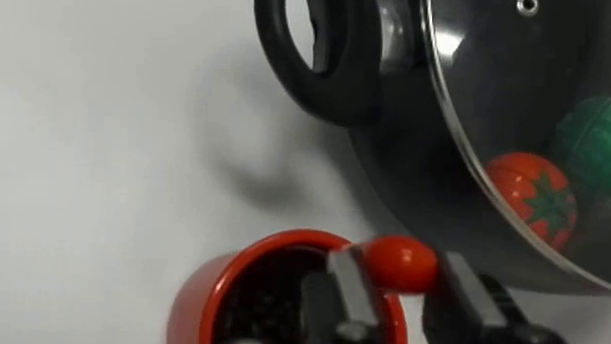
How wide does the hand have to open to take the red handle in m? 0.016m
